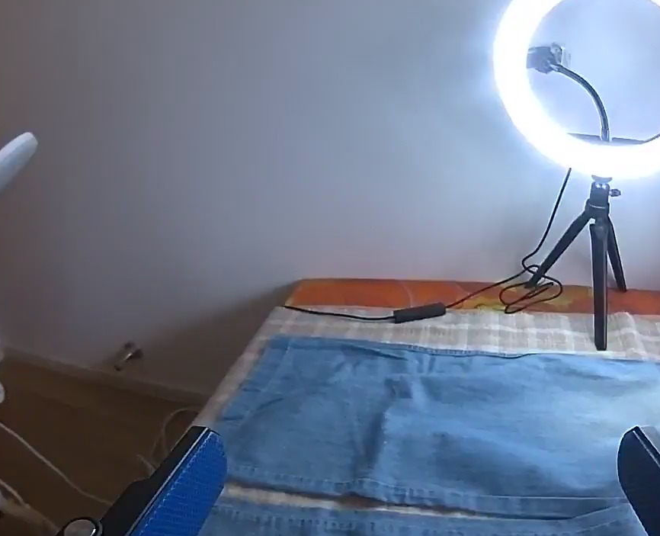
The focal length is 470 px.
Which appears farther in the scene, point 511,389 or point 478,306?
point 478,306

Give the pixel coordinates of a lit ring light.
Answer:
[607, 69]

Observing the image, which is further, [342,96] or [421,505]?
[342,96]

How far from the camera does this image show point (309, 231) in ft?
2.398

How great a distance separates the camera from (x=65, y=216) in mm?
903

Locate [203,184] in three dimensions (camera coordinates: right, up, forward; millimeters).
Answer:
(-213, 137, 753)

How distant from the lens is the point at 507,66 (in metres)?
0.446

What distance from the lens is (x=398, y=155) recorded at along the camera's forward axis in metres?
0.629

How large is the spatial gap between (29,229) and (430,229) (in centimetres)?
94.1

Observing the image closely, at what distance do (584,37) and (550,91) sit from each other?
91mm

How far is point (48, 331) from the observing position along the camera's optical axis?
1133 mm

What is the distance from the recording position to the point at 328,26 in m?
0.574

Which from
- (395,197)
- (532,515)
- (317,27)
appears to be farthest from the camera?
(395,197)

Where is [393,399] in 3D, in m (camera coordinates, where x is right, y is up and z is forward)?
(0.063, -0.135, 0.465)

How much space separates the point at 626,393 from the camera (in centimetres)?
41.2

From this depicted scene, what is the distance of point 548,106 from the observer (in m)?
0.484

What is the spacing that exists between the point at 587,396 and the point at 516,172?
1.029 ft

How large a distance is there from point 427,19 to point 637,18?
271 millimetres
